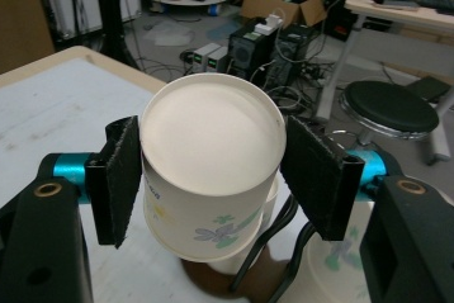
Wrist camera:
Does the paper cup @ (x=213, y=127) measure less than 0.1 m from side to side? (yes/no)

Yes

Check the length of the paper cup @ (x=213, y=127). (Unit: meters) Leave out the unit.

0.087

